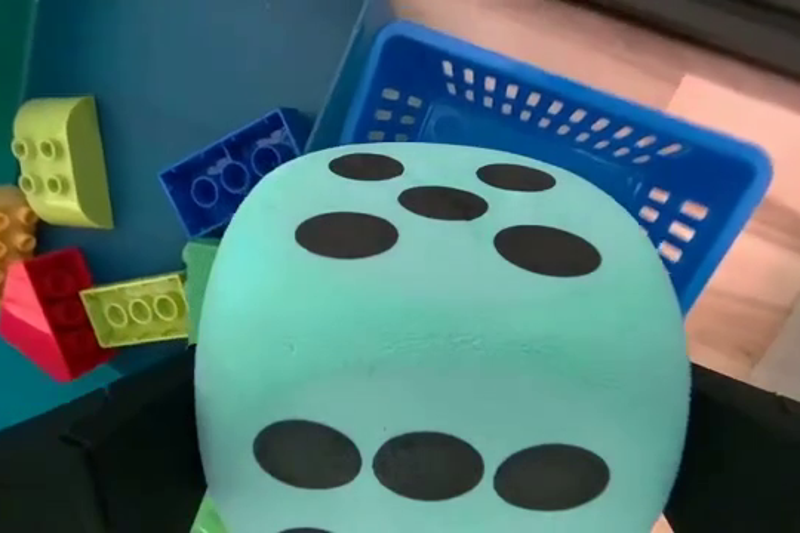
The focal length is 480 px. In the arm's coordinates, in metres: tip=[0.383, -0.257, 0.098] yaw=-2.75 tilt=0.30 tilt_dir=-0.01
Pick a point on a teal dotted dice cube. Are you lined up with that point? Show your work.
Teal dotted dice cube: pixel (437, 333)
Spot straight below the gripper: (424, 349)
Offset right in the picture ~ 0.009 m
Offset up in the picture ~ 0.019 m
Picture right, in the arm's axes = (cos(yaw), sin(yaw)) = (cos(-2.75), sin(-2.75)) = (-0.924, -0.382)
Picture up, in the arm's axes = (-sin(yaw), cos(yaw)) = (0.382, -0.924)
Move = offset right * picture right + offset up * picture up = 0.009 * (-0.924, -0.382) + 0.019 * (0.382, -0.924) = (-0.001, -0.021) m
New position = tip + move = (0.383, -0.257) + (-0.001, -0.021) = (0.382, -0.278) m
Length of the move = sqrt((-0.001)**2 + (-0.021)**2) = 0.021 m
Lined up (within 0.02 m)? 0.021 >= 0.02, so no
